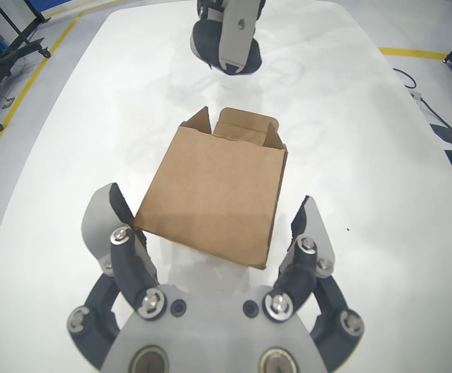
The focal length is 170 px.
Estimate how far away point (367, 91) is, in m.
0.242
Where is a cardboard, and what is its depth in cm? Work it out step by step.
Location: (210, 198)
Endpoints: (162, 160), (277, 198)
Size in the image = sqrt((277 - 162)^2 + (198 - 160)^2) = 121 px
Real size ≈ 7.8 cm
Distance = focal length * real size / size in the image = 170 * 7.8 / 121 = 11.0 cm
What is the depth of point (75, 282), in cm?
15.9
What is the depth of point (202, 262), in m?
0.160
